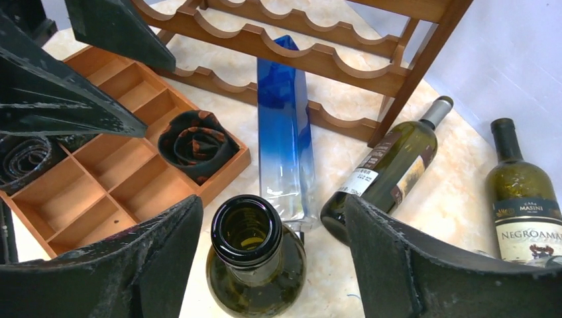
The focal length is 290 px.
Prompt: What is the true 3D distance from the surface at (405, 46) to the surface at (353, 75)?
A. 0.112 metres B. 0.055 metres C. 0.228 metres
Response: C. 0.228 metres

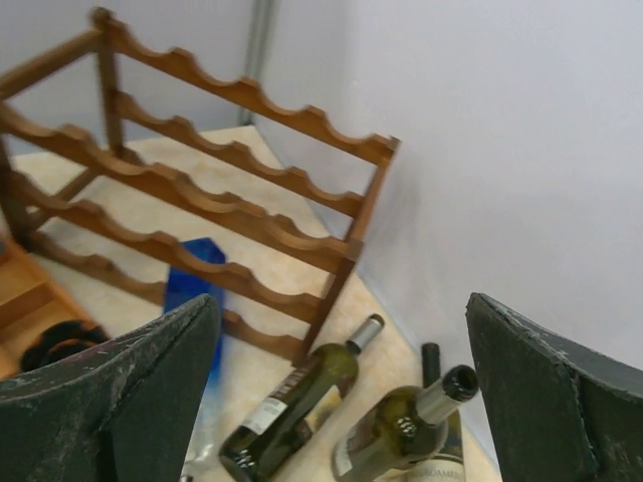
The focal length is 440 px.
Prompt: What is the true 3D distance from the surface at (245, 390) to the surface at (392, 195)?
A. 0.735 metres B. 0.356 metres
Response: B. 0.356 metres

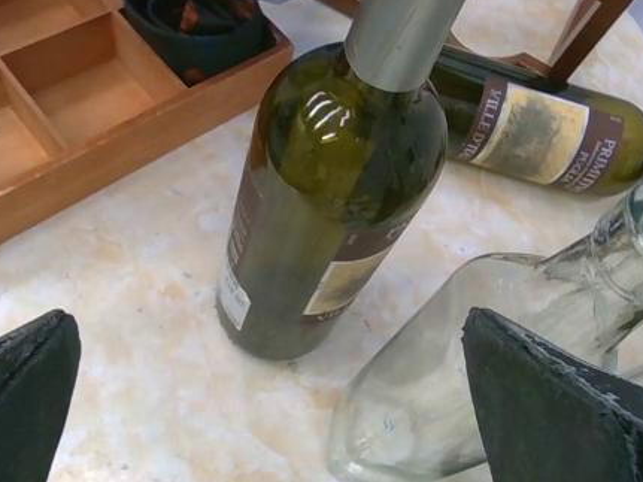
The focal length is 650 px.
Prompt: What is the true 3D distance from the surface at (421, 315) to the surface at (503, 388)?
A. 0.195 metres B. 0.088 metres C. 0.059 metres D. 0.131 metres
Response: D. 0.131 metres

